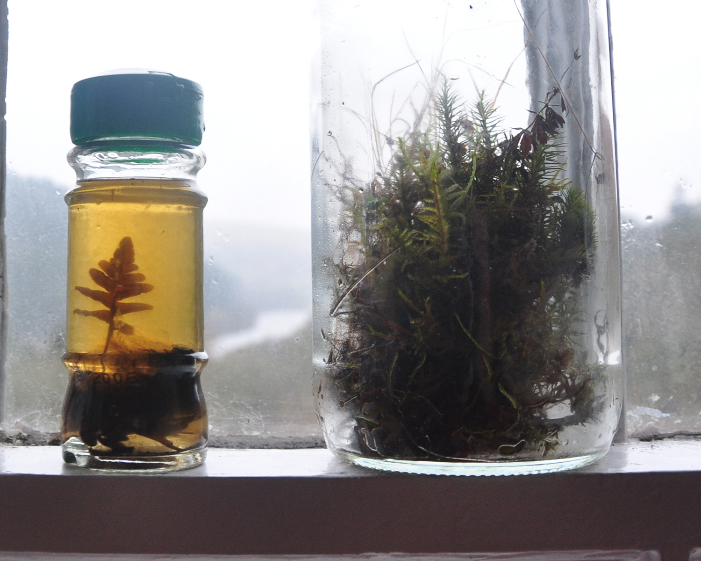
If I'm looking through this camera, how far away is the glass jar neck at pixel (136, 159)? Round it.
Looks like 29 centimeters.

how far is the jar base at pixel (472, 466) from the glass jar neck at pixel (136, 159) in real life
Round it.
Straight line: 14 centimeters.

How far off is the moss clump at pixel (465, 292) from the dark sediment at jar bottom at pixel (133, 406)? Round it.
Roughly 10 centimeters in a straight line.

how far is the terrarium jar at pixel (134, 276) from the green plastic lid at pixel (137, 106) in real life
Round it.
Straight line: 5 centimeters.

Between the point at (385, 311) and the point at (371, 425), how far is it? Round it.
That's roughly 3 centimeters.

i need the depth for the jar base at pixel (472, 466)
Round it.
Roughly 26 centimeters.

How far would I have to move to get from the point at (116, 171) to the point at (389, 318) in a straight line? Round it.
About 10 centimeters apart.

